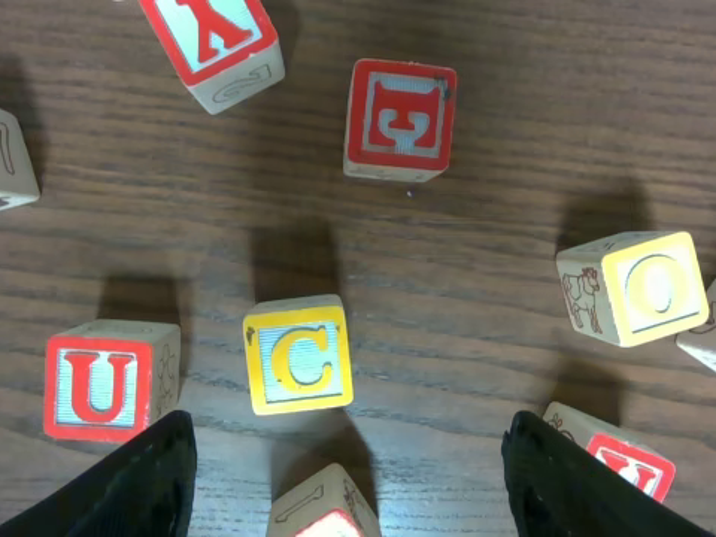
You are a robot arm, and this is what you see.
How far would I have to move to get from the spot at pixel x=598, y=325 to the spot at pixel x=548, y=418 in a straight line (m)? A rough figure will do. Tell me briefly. Around 0.04 meters, point to point.
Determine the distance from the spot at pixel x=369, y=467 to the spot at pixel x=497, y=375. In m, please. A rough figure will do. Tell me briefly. My estimate is 0.06 meters.
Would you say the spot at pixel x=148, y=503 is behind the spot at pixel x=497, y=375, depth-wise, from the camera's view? Nope
